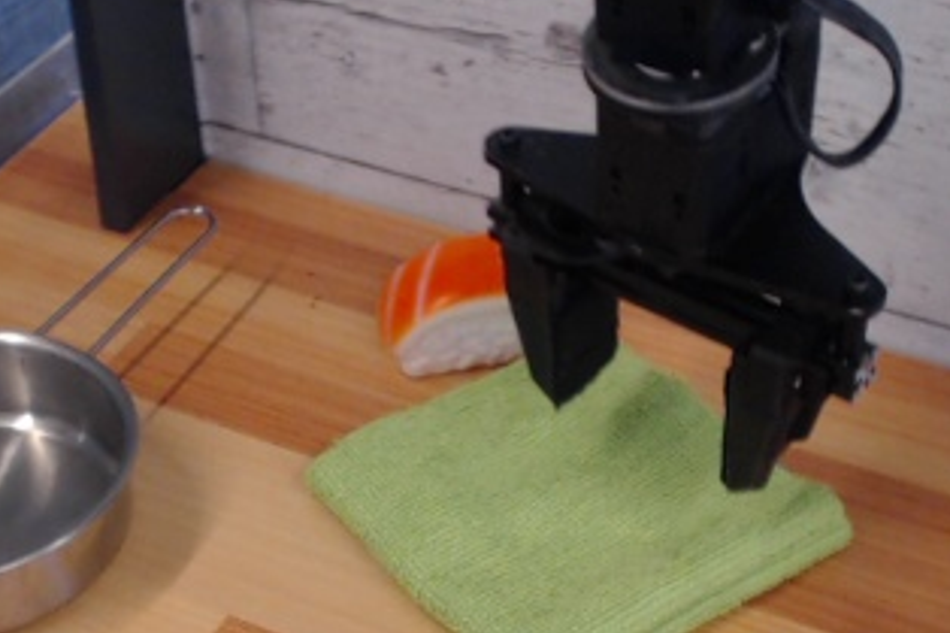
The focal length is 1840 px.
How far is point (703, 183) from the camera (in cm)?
38.8
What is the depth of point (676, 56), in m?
0.369
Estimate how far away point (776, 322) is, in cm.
40.7
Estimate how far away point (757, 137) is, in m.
0.398
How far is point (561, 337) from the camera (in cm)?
45.3
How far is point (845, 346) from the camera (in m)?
0.402
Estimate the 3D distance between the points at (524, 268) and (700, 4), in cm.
9.6
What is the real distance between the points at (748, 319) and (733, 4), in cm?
7.8
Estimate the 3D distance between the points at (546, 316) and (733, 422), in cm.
5.4
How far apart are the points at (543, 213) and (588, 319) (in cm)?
3.5
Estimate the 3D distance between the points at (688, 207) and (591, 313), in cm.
7.0
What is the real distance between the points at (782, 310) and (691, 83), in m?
0.060
